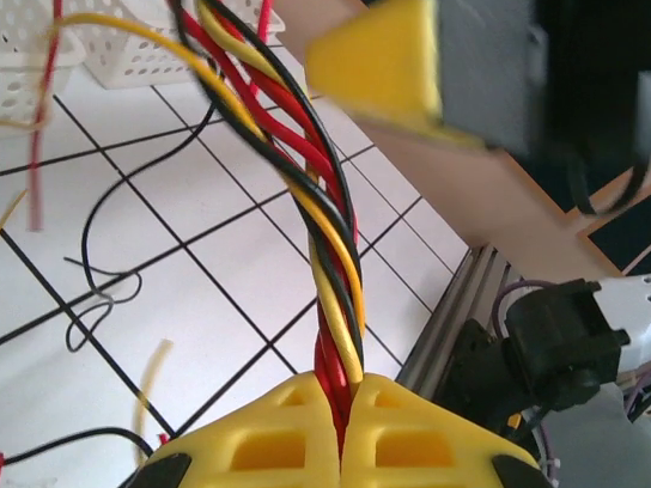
1. Compute the depth of the surface at (376,55) in camera coordinates. (in centimetres)
13 centimeters.
2. Compute the depth of the surface at (412,188) in camera coordinates. (in centimetres)
67 centimeters.
3. Compute the depth of the surface at (553,226) in camera coordinates. (in centimetres)
67 centimeters.
4. Compute the depth of the surface at (184,270) in camera coordinates. (in centimetres)
35 centimeters.
5. Compute the depth of the surface at (120,163) in camera coordinates. (in centimetres)
37 centimeters.
6. Compute the depth of the surface at (614,46) in camera coordinates. (in centimetres)
13 centimeters.
7. the depth at the surface at (600,294) (centimetres)?
38 centimeters.
